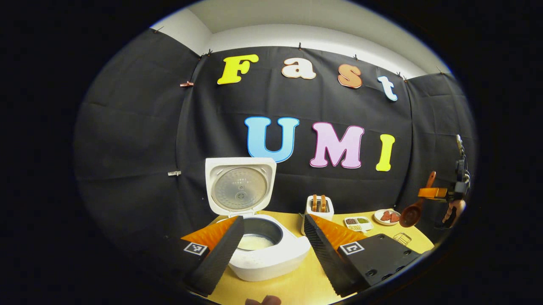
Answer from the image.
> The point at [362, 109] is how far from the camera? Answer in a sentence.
The distance from the camera to the point at [362, 109] comes out to 72.0 centimetres.
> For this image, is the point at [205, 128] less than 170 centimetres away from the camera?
Yes.
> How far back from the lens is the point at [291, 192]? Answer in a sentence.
Looking through the camera, the point at [291, 192] is about 80.7 centimetres away.
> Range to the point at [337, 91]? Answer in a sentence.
The estimated depth of the point at [337, 91] from the camera is 74.1 centimetres.
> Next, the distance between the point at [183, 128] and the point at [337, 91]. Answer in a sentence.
The point at [183, 128] and the point at [337, 91] sit about 111.3 centimetres from each other.
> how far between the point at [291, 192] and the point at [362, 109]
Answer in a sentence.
The point at [291, 192] and the point at [362, 109] are 80.2 centimetres apart.
